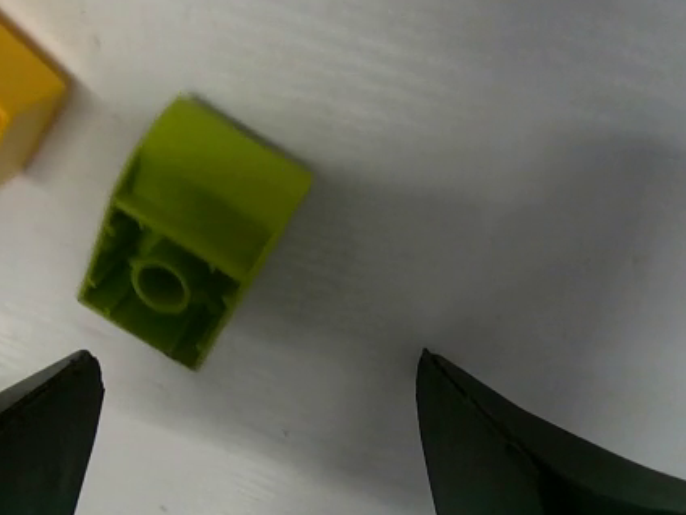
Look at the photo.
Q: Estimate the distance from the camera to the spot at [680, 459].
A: That's 0.147 m.
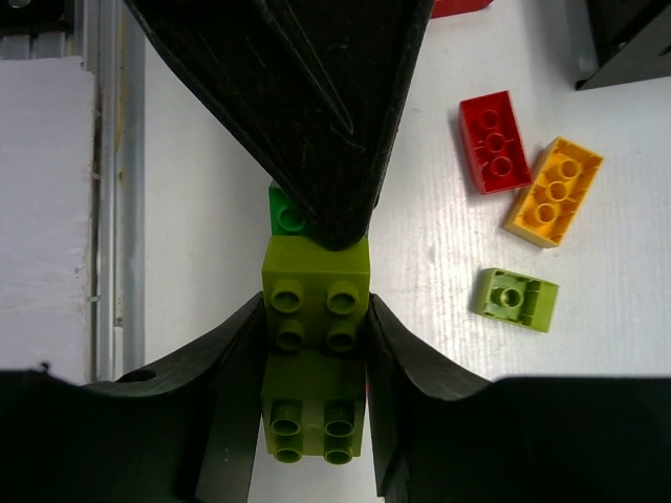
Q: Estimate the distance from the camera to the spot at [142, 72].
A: That's 0.318 m.
